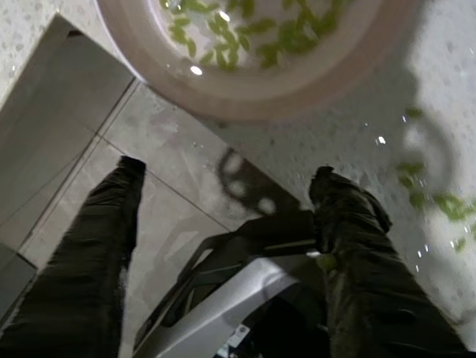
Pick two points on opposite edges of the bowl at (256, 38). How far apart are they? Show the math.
Real size ≈ 14.2 cm
Edge pixels: (110, 38), (395, 38)
Apparent size = 395 - 110 = 285 px
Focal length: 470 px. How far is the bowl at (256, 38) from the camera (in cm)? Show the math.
Depth = focal length · real size / apparent size = 470 · 14.2 / 285 = 23.4 cm
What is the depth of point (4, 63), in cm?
26.0
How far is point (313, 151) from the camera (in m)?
0.255
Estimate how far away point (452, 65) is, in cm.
22.9
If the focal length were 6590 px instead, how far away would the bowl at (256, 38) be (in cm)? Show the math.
Depth = focal length · real size / apparent size = 6590 · 14.2 / 285 = 328.3 cm
